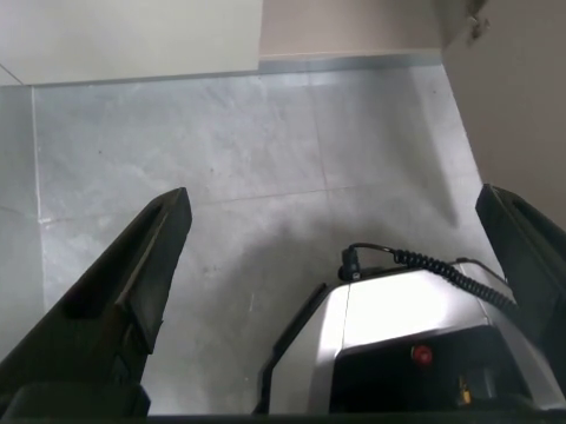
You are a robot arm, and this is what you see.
how far away is pixel 27,184 from the camera in this shot
Reply in plain English. Answer: From the lens, pixel 27,184 is about 72.8 centimetres away.
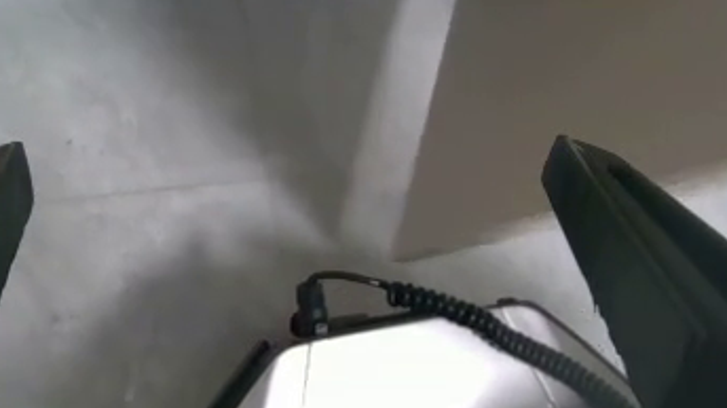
how far away is pixel 432,390 from the camera in this shot
Reply in plain English. Answer: From the lens, pixel 432,390 is about 59.2 centimetres away.
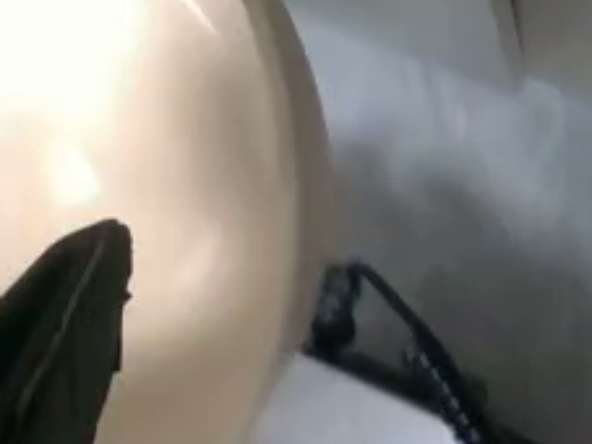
how far away is pixel 535,299 from the camera in this shot
Reply in plain English. Answer: From the lens, pixel 535,299 is about 63.4 centimetres away.
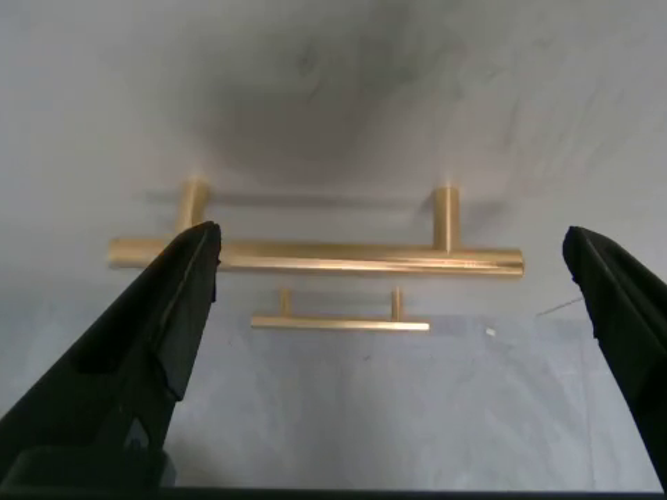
how far away is pixel 343,418 from the camera in this shot
Reply in plain English. Answer: From the lens, pixel 343,418 is about 54.8 centimetres away.
